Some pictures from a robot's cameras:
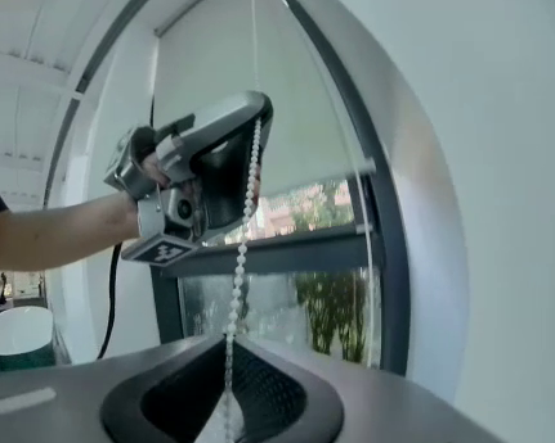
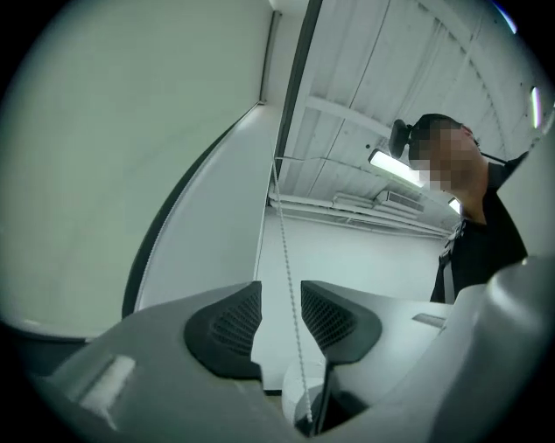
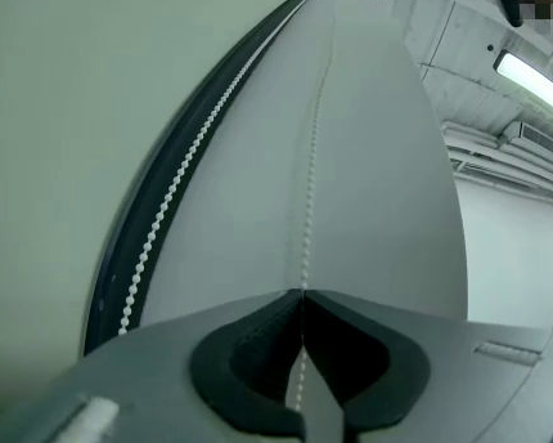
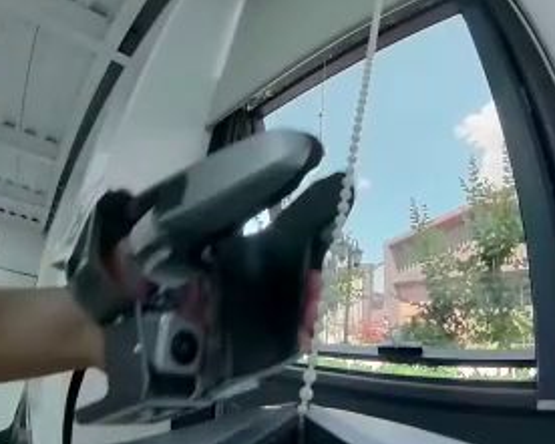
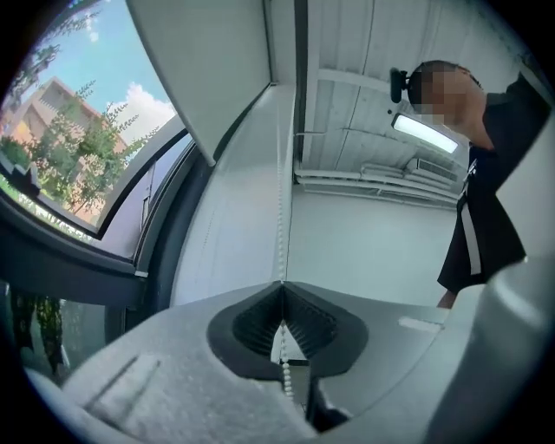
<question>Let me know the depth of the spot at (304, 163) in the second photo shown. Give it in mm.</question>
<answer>Maybe 1675 mm.</answer>
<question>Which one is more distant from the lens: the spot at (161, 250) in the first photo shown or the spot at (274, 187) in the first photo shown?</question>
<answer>The spot at (274, 187) in the first photo shown is farther.</answer>
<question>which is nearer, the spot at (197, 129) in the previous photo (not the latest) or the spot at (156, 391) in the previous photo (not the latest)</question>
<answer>The nearer one is the spot at (156, 391) in the previous photo (not the latest).</answer>
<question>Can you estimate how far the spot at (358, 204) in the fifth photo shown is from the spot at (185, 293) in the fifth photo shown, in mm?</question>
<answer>Approximately 2313 mm.</answer>
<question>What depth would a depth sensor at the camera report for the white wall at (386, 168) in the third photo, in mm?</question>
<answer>Estimated at 139 mm.</answer>
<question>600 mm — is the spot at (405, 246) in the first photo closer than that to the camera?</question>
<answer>Yes</answer>
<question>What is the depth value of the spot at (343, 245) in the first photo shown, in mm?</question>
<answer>It's roughly 407 mm from the lens.</answer>
